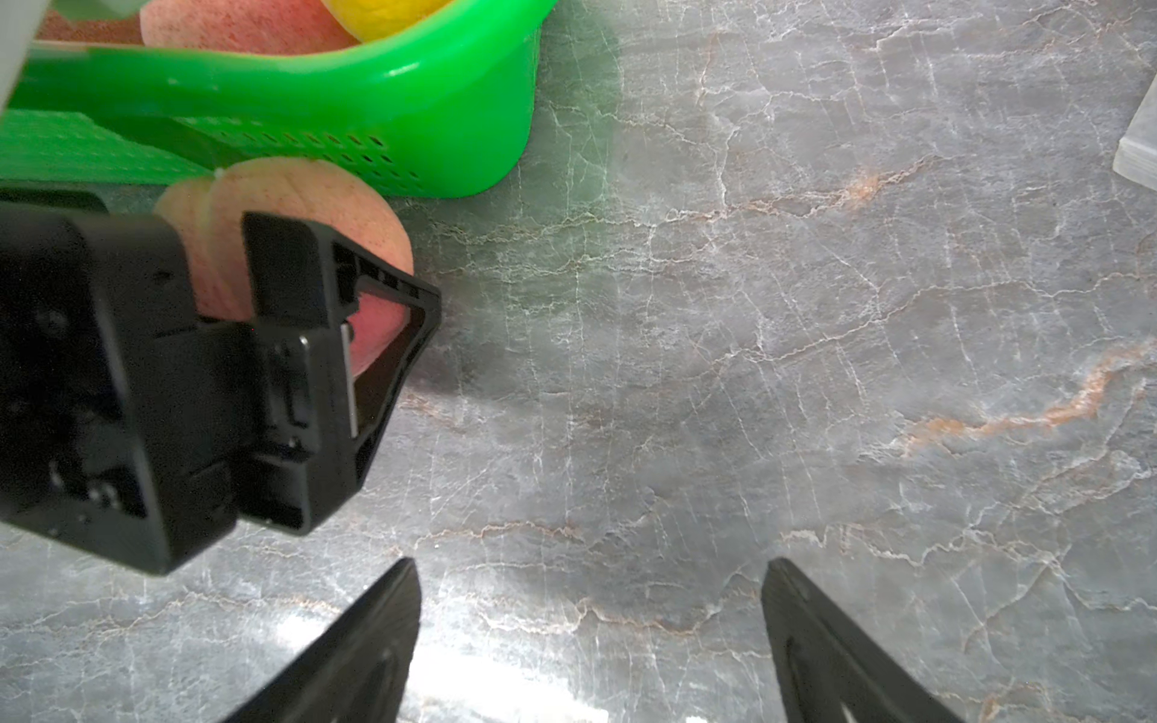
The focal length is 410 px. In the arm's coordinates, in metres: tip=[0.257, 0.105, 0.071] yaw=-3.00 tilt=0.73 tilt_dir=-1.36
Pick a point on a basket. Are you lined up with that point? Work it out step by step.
Basket: pixel (416, 106)
Going straight down, the gripper lands at: (597, 542)
Error right in the picture ~ -0.039 m
Error up in the picture ~ 0.101 m
Picture right, in the arm's axes = (cos(yaw), sin(yaw)) = (cos(-3.00), sin(-3.00)) = (-0.990, -0.141)
Picture up, in the arm's axes = (-sin(yaw), cos(yaw)) = (0.141, -0.990)
Move = error right * picture right + error up * picture up = -0.039 * (-0.990, -0.141) + 0.101 * (0.141, -0.990) = (0.053, -0.094) m
New position = tip + move = (0.257, 0.105) + (0.053, -0.094) = (0.310, 0.011) m
Length of the move = sqrt(0.053**2 + (-0.094)**2) = 0.108 m
Lined up (within 0.02 m)? 0.108 >= 0.02, so no
